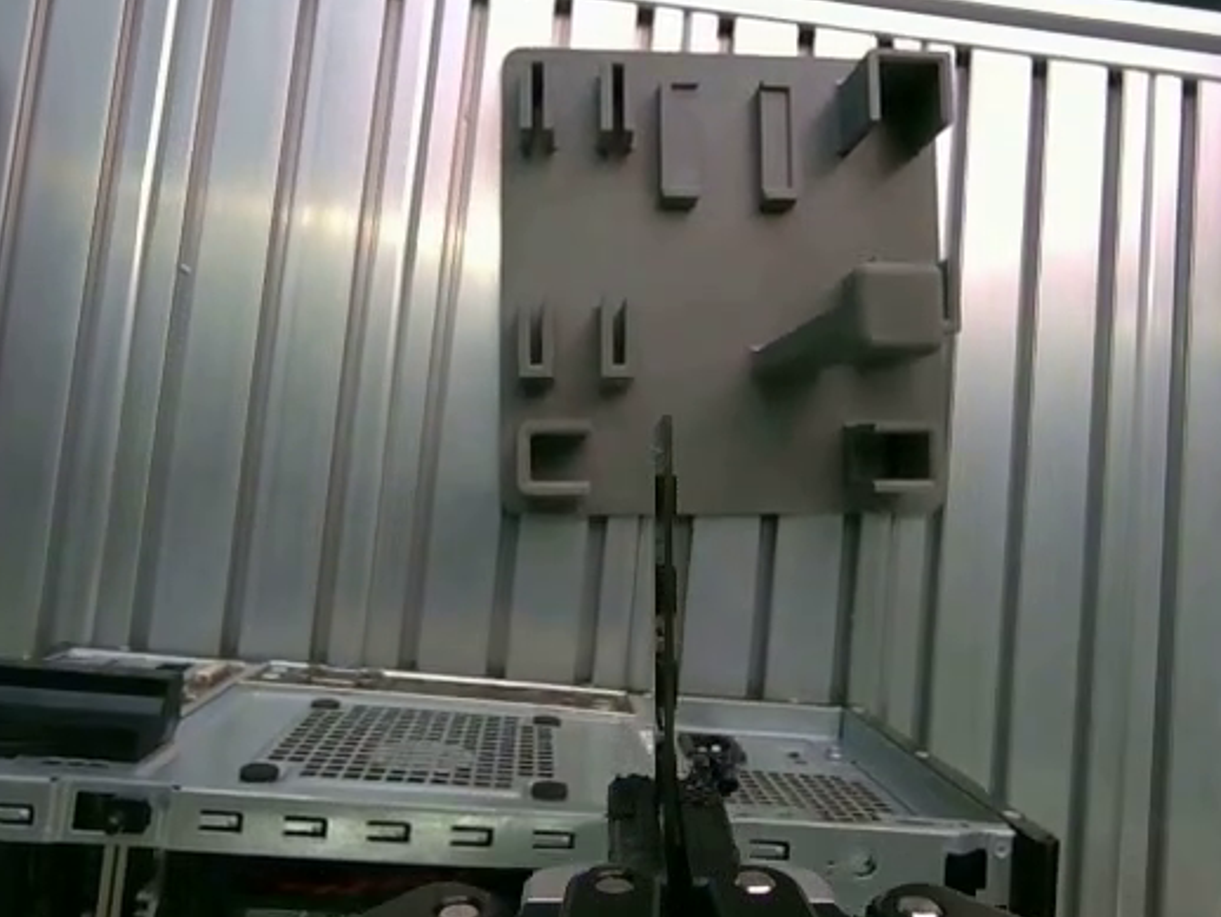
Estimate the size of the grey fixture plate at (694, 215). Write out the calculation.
Physical span ≈ 21.4 cm
Edges: (727, 55), (727, 512)
Span in pixels = 512 - 55 = 457 px
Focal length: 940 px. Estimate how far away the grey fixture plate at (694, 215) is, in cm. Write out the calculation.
Distance from the camera = focal length * physical span / span in pixels = 940 * 21.4 / 457 = 44.0 cm
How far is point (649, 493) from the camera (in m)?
0.426
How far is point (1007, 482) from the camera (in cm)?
44.3
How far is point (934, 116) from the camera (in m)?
0.416
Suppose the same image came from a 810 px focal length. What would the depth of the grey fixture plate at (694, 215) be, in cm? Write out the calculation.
Distance from the camera = focal length * physical span / span in pixels = 810 * 21.4 / 457 = 37.9 cm
